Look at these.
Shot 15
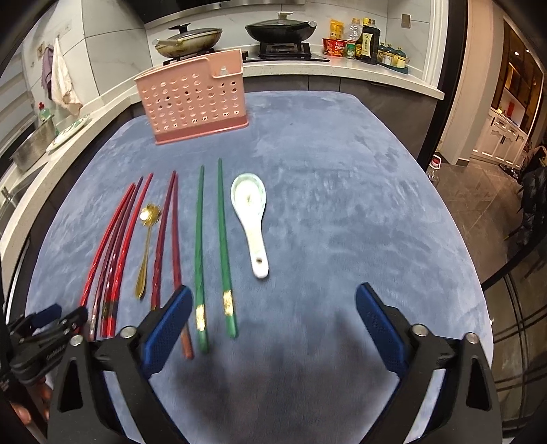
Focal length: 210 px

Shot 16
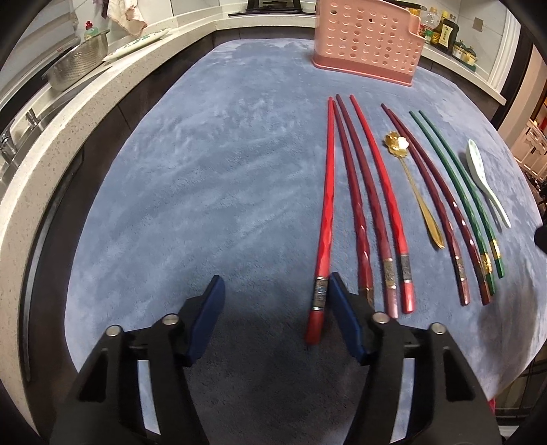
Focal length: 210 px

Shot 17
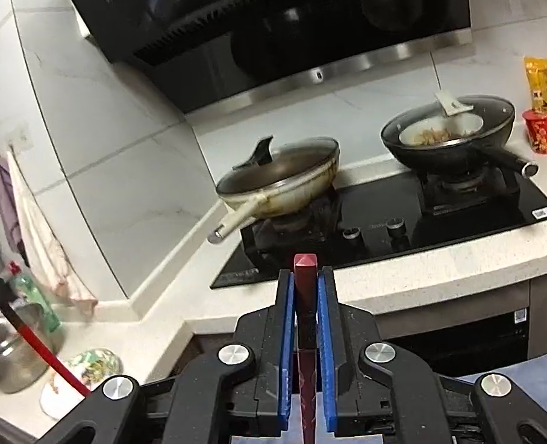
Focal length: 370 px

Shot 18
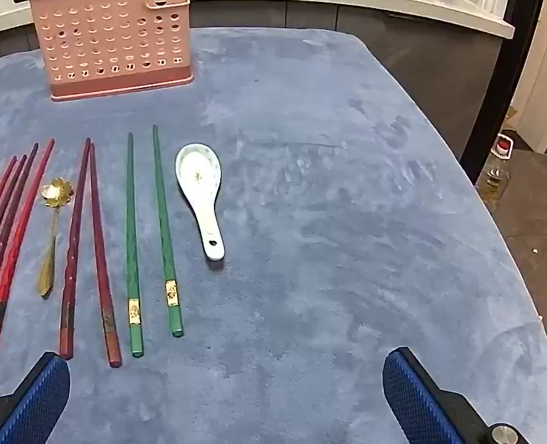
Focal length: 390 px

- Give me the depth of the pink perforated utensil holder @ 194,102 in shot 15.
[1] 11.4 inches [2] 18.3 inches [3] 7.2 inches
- [1] 11.4 inches
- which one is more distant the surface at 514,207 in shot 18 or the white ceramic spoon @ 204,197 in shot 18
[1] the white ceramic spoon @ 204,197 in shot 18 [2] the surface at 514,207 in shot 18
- [2] the surface at 514,207 in shot 18
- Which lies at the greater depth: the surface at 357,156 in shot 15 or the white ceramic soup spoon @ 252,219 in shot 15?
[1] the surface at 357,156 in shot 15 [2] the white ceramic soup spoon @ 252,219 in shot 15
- [1] the surface at 357,156 in shot 15
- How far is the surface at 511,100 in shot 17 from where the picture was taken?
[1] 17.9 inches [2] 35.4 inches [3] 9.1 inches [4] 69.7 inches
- [2] 35.4 inches
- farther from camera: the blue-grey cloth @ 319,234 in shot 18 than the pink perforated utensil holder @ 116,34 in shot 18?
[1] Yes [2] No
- [2] No
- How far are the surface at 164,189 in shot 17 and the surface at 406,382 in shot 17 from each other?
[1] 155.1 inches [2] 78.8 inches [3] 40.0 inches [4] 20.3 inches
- [3] 40.0 inches
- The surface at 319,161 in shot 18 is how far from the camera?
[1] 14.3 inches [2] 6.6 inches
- [1] 14.3 inches
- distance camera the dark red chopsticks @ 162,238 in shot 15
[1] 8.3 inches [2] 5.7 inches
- [1] 8.3 inches
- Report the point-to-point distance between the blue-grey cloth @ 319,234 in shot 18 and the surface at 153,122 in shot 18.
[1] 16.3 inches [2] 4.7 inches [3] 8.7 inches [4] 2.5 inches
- [3] 8.7 inches
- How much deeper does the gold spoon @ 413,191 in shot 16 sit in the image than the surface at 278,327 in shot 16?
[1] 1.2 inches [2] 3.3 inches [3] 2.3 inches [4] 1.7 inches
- [4] 1.7 inches
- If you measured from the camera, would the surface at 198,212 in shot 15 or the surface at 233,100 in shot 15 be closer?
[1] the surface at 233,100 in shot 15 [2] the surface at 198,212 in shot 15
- [2] the surface at 198,212 in shot 15
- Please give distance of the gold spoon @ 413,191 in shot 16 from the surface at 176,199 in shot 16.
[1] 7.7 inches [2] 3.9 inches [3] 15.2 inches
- [1] 7.7 inches
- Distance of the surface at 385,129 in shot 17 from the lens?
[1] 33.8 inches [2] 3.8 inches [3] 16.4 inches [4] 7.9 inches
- [1] 33.8 inches
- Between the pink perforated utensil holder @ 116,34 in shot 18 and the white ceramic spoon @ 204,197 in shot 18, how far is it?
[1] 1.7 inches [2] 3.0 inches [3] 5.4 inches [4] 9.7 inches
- [4] 9.7 inches
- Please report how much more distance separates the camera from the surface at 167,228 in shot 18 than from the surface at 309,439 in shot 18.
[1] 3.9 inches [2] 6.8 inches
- [1] 3.9 inches
